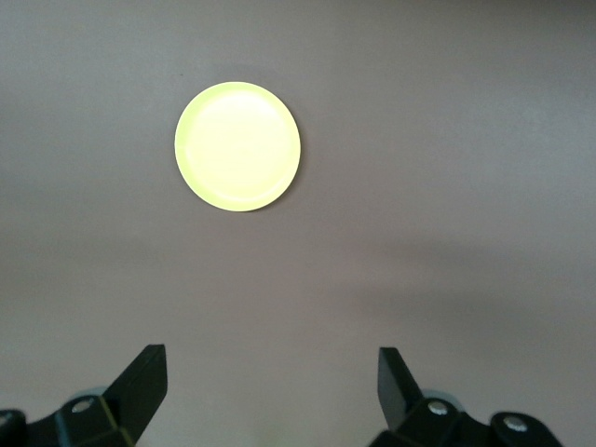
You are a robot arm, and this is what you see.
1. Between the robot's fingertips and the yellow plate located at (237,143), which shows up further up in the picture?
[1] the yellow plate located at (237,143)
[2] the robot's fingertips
[1] the yellow plate located at (237,143)
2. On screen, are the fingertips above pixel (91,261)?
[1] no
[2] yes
[1] no
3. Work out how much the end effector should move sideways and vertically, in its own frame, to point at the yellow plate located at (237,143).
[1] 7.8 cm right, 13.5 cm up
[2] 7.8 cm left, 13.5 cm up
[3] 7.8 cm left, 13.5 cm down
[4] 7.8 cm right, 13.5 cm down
[2] 7.8 cm left, 13.5 cm up
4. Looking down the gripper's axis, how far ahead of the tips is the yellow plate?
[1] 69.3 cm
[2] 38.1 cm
[2] 38.1 cm
